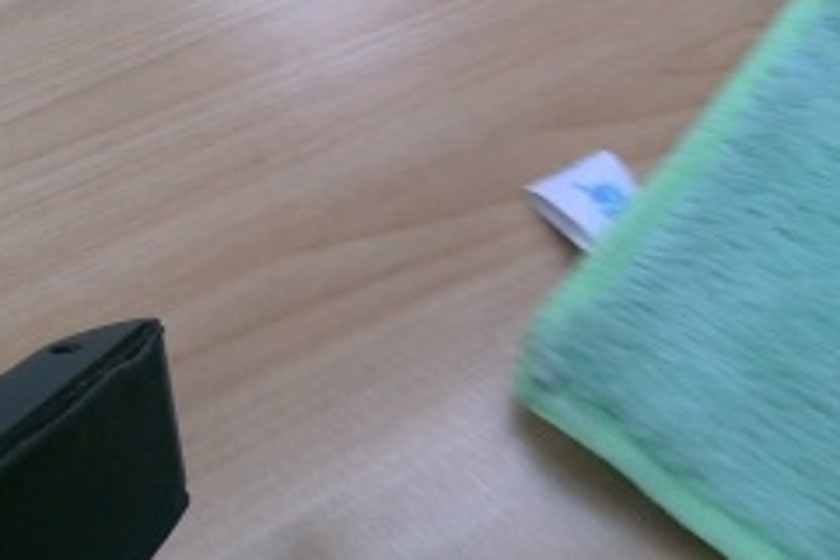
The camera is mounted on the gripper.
Locate a small white label with one point.
(586, 197)
